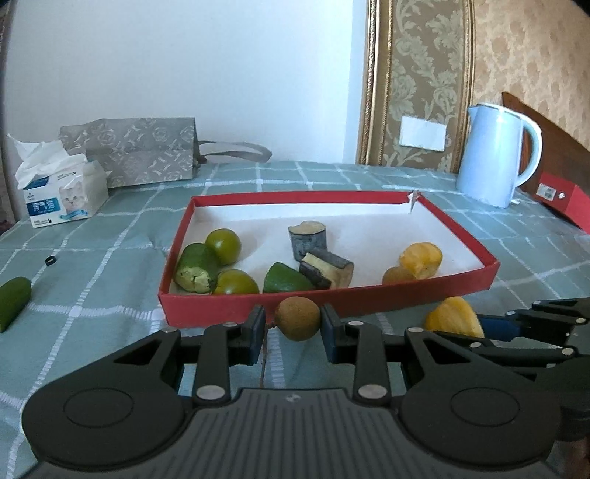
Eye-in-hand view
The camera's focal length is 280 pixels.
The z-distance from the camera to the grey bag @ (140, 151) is 0.44 meters.
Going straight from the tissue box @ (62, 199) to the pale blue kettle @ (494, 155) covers 0.84 meters.
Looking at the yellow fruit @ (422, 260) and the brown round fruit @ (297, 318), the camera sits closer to the brown round fruit.
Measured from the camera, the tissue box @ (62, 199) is 0.31 meters away.
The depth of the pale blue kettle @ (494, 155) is 0.48 meters.
